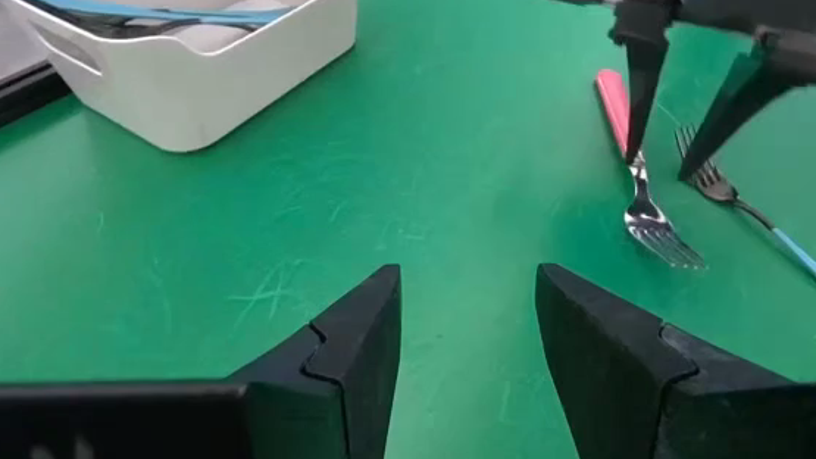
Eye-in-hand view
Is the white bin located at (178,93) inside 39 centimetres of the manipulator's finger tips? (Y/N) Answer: Y
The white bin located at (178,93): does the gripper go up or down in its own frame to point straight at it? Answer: up
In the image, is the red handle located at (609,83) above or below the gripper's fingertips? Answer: above
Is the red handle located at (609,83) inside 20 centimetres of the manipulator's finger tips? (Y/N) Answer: N
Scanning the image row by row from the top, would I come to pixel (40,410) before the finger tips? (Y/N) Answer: N
